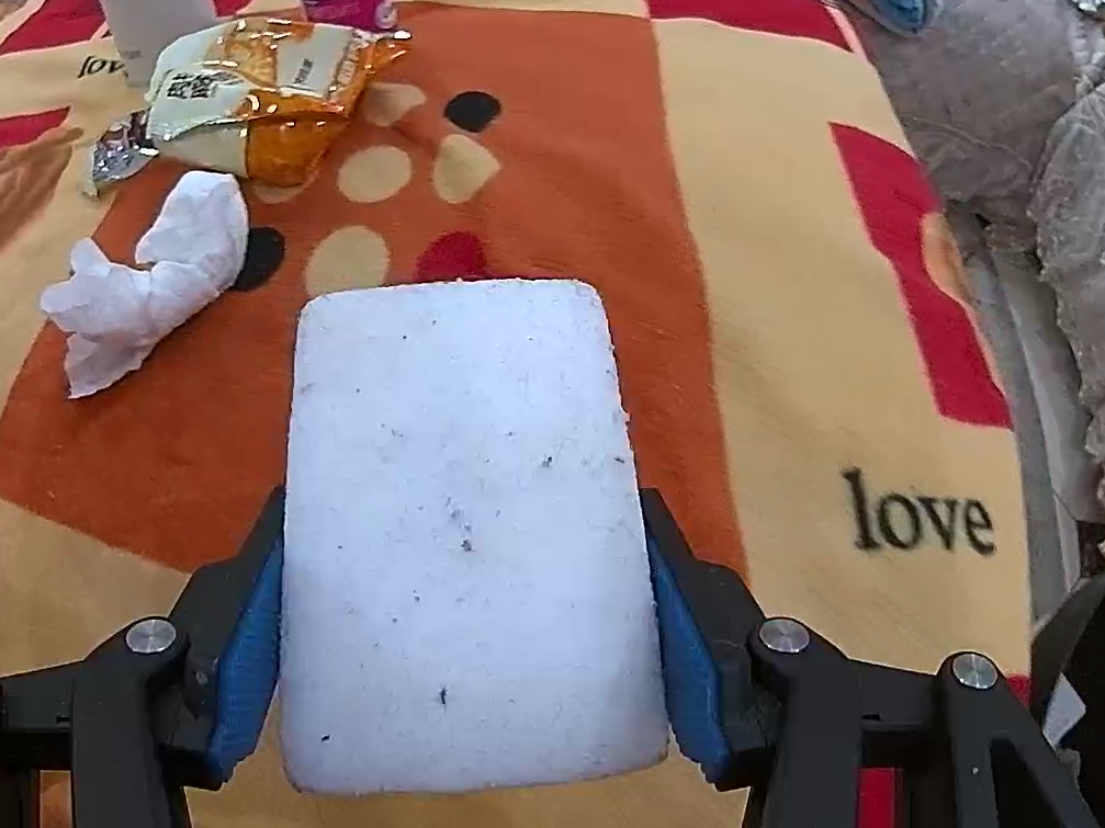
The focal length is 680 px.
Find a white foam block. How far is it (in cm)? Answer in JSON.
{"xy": [469, 601], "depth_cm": 9.3}
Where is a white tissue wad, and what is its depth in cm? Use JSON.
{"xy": [115, 309], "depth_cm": 20.2}
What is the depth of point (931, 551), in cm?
15.1
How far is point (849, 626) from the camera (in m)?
0.142
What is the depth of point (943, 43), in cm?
69.1
